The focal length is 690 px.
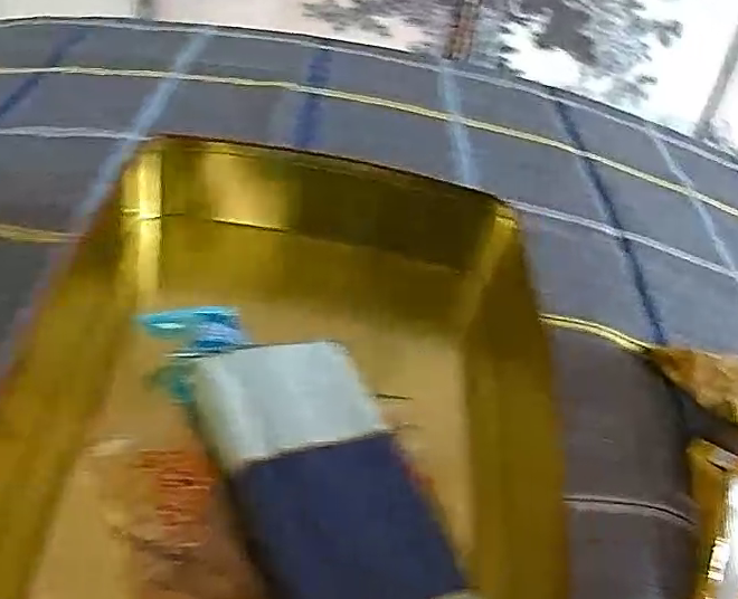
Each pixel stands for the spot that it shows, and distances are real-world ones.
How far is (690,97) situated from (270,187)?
1.080 meters

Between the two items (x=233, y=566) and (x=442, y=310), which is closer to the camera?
(x=233, y=566)

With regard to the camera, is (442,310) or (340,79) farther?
(340,79)

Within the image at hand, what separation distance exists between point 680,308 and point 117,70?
0.418 m

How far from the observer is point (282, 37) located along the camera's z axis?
0.587 m

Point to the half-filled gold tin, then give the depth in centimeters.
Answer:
(531, 430), 24.2 centimeters

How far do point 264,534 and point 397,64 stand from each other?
0.486 metres

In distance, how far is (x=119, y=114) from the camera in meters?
0.427

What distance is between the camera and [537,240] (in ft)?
1.316

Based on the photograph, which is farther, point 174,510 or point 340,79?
point 340,79

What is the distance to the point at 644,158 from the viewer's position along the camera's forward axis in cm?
55.8

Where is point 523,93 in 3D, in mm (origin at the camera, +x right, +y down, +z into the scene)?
(143, -188, 593)

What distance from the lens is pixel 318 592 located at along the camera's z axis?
16.9cm

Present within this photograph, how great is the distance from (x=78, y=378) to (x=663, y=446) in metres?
0.258

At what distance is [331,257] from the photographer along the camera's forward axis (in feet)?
1.116

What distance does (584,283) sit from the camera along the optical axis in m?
0.380

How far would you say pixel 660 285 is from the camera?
403 mm

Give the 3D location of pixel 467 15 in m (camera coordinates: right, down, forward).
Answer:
(0.170, -0.446, 1.008)
